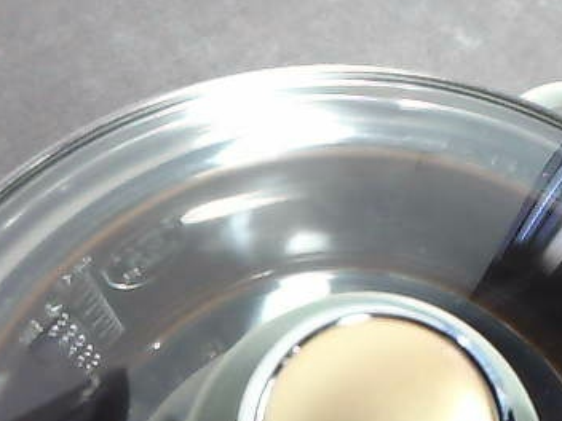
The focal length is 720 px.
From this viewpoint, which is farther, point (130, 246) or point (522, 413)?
point (130, 246)

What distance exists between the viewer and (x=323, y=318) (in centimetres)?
13.4

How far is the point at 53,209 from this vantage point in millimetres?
207

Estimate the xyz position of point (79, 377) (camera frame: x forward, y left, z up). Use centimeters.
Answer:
(21.9, 5.8, -4.9)

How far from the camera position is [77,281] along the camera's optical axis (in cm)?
21.1

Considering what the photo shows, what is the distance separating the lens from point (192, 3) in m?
0.439

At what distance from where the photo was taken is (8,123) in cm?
40.1

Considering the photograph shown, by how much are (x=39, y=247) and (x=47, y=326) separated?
22mm

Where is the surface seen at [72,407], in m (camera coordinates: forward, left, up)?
(0.115, 0.032, -0.030)

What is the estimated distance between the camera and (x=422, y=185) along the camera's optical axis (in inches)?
8.97

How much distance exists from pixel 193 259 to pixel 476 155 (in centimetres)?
9.4

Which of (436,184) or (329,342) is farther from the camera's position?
(436,184)

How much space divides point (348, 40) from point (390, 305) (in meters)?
0.309

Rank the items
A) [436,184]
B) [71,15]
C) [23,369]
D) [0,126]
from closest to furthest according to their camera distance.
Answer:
[23,369], [436,184], [0,126], [71,15]

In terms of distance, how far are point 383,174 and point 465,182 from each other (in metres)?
0.026

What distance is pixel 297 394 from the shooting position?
127mm

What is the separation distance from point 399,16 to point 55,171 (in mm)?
276

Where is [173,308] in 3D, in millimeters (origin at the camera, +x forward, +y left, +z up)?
(233, 34, -31)

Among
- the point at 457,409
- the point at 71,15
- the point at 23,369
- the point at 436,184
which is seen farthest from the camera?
the point at 71,15

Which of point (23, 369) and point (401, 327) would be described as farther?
point (23, 369)

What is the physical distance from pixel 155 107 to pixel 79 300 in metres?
0.059

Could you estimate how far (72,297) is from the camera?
211 millimetres

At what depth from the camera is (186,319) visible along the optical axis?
236 millimetres
